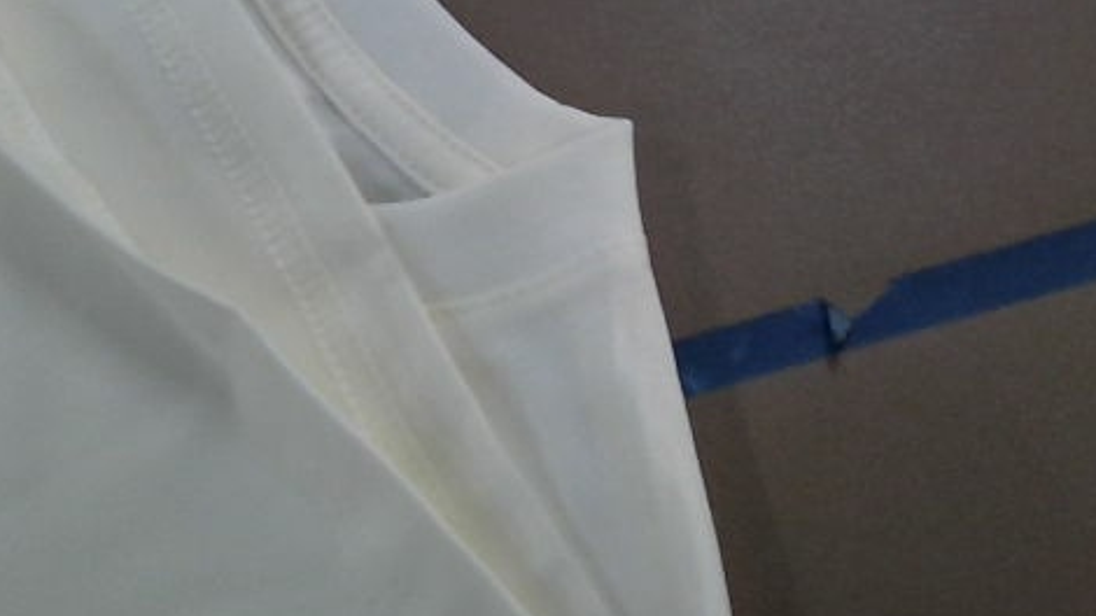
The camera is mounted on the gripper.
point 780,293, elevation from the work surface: 0.0cm
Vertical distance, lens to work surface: 17.9cm
